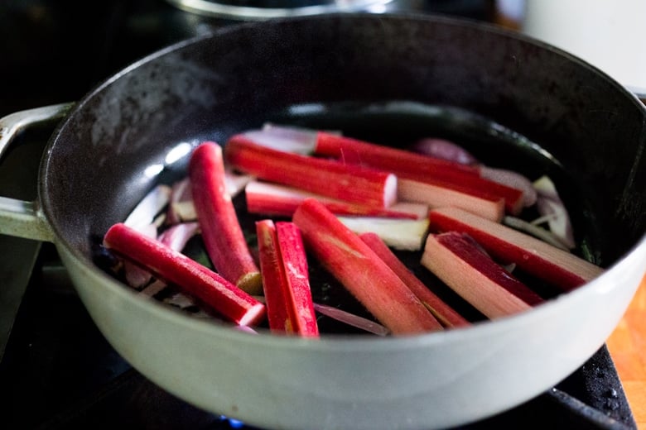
Give me the depth of the cut rhubarb piece @ (419, 168). Use millimetres.

465

Please tell me the depth of the black pan interior as seen from the camera. Use millimetres.

519

For this image, determine the depth of pixel (133, 126). Use millimetres.

469

which of pixel (248, 341) and pixel (140, 40) does the camera see from farther away

pixel (140, 40)

